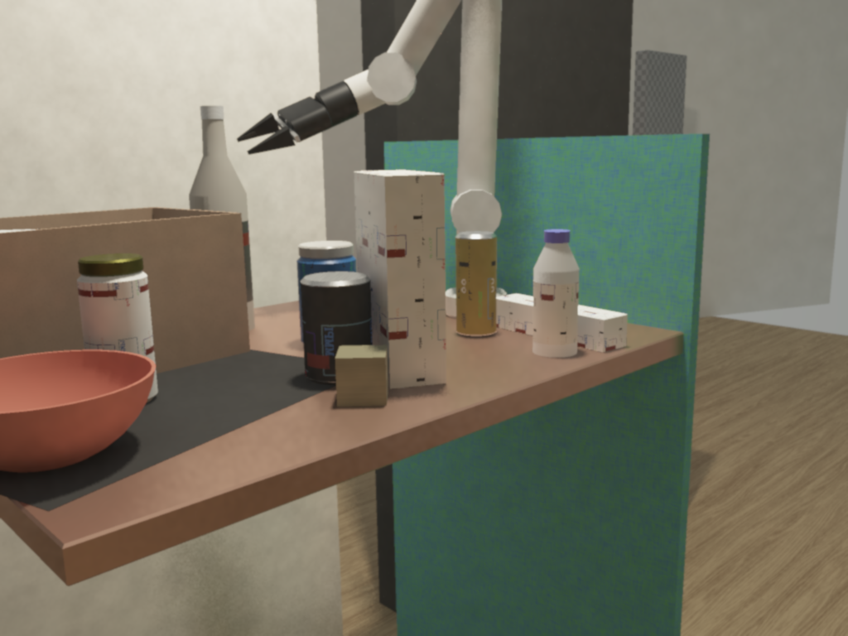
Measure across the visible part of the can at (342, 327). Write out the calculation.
True size ≈ 7.1 cm
Edges: (303, 329), (371, 327)
Apparent size = √((371 - 303)² + (329 - 327)²) = 68 px
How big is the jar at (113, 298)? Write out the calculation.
True size ≈ 9.1 cm
Edges: (109, 254), (118, 351)
Apparent size = √((118 - 109)² + (351 - 254)²) = 97 px
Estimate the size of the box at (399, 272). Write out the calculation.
True size ≈ 22.0 cm
Edges: (399, 170), (401, 387)
Apparent size = √((401 - 399)² + (387 - 170)²) = 217 px
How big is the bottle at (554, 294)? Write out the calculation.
True size ≈ 14.8 cm
Edges: (554, 357), (556, 229)
Apparent size = √((556 - 554)² + (357 - 229)²) = 128 px
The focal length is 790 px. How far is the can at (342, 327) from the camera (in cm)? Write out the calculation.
Depth = focal length · true size / apparent size = 790 · 7.1 / 68 = 82.5 cm
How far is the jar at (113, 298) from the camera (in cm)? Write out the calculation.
Depth = focal length · true size / apparent size = 790 · 9.1 / 97 = 74.1 cm
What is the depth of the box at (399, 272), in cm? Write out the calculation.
Depth = focal length · true size / apparent size = 790 · 22.0 / 217 = 80.1 cm
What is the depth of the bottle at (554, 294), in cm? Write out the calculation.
Depth = focal length · true size / apparent size = 790 · 14.8 / 128 = 91.3 cm
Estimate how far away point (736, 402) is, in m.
3.456
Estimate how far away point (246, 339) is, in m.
0.964
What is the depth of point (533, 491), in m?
1.268
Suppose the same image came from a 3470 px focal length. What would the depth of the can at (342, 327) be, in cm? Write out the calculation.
Depth = focal length · true size / apparent size = 3470 · 7.1 / 68 = 362.3 cm
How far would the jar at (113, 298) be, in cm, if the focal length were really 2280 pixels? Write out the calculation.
Depth = focal length · true size / apparent size = 2280 · 9.1 / 97 = 213.9 cm
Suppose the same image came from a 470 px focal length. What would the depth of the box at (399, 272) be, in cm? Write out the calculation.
Depth = focal length · true size / apparent size = 470 · 22.0 / 217 = 47.6 cm
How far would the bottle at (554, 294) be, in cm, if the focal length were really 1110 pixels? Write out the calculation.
Depth = focal length · true size / apparent size = 1110 · 14.8 / 128 = 128.3 cm
